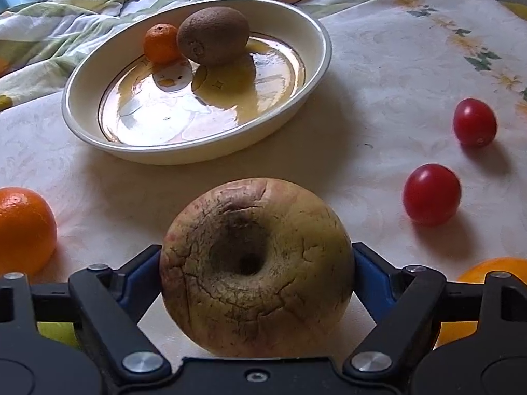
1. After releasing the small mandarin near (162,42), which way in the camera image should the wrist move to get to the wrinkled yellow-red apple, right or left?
right
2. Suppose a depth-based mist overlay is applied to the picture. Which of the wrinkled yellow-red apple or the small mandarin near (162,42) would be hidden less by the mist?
the wrinkled yellow-red apple
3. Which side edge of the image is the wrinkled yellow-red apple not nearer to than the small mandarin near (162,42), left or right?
left
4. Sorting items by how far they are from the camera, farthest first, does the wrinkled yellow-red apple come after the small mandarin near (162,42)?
yes
